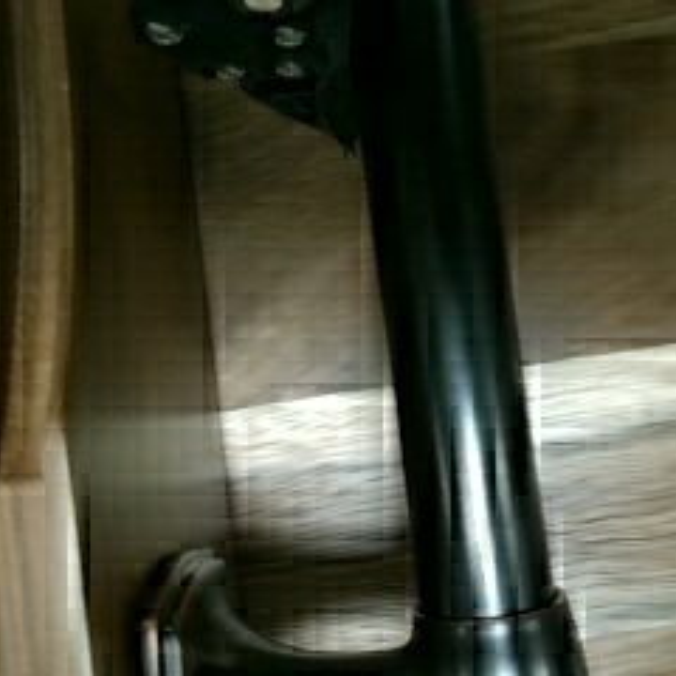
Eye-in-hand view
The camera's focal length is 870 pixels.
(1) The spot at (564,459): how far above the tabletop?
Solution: 0 millimetres.
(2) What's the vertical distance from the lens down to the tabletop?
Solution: 202 millimetres.
